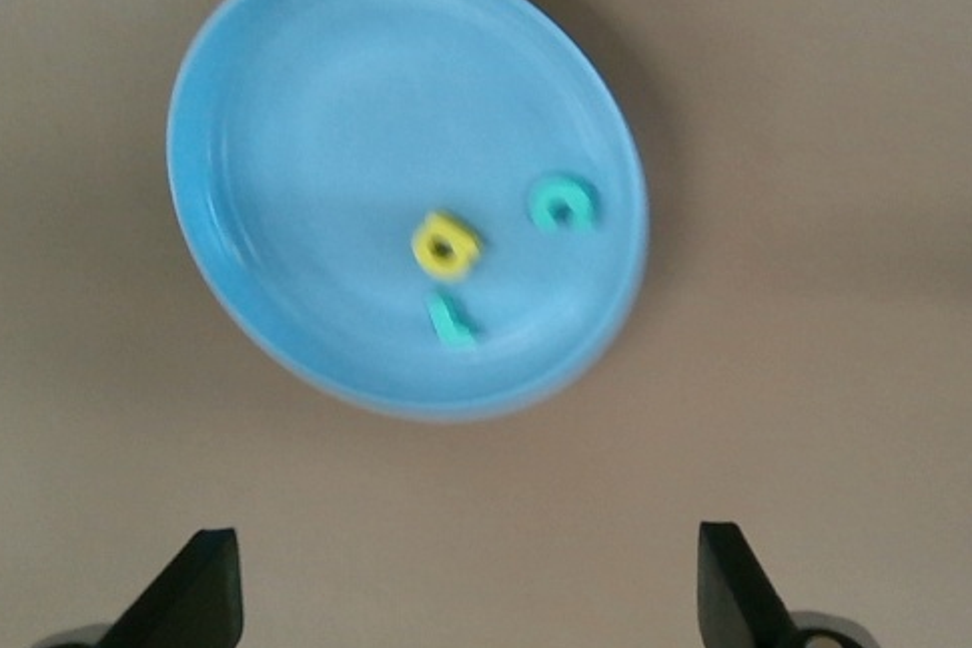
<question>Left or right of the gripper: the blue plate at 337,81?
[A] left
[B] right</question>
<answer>A</answer>
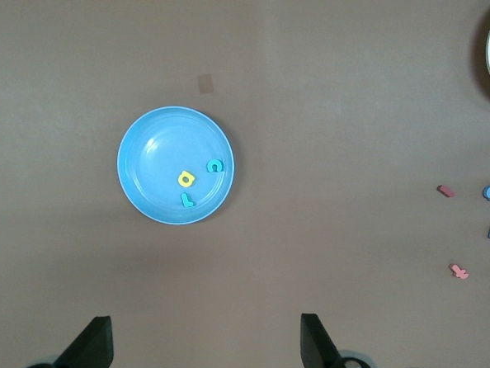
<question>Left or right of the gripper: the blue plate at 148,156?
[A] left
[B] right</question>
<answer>A</answer>
